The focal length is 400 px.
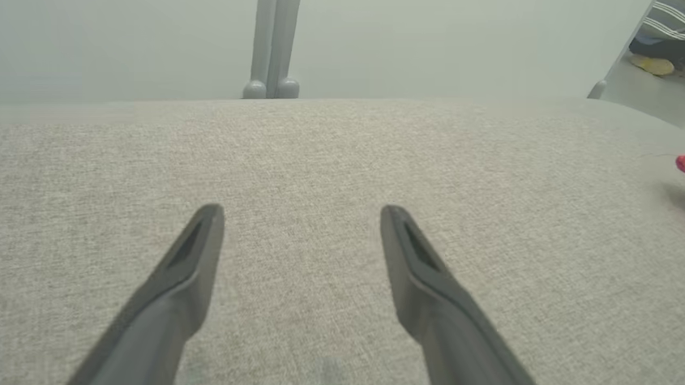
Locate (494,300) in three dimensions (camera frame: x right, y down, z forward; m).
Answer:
(0.066, 0.047, 0.181)

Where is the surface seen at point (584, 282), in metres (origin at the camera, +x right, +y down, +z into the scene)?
(0.117, 0.044, 0.206)

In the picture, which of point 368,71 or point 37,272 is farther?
point 368,71

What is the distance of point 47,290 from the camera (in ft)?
0.409

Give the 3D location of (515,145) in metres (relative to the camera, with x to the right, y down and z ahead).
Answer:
(0.128, -0.035, 0.314)

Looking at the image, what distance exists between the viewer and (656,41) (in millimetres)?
2175

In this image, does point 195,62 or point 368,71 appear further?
point 368,71

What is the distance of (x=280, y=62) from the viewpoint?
0.640m

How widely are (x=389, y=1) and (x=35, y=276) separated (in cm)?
65.6

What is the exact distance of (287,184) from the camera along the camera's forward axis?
0.205m

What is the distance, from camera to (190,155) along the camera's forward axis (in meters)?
0.206

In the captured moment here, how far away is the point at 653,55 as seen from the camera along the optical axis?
7.279 feet

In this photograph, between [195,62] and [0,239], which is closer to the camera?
[0,239]

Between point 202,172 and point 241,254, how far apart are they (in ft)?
0.195

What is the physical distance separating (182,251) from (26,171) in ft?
0.459

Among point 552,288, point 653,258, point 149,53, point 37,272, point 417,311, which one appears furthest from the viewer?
point 149,53

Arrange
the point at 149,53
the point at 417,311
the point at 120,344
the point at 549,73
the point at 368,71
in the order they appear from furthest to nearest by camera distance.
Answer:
the point at 549,73 > the point at 368,71 > the point at 149,53 > the point at 417,311 > the point at 120,344

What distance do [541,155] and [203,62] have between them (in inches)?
18.36

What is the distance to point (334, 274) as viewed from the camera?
165 mm

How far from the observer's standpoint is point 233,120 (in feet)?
0.811

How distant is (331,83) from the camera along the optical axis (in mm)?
700

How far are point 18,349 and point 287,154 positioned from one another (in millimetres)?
155

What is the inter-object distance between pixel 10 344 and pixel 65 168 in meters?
0.094
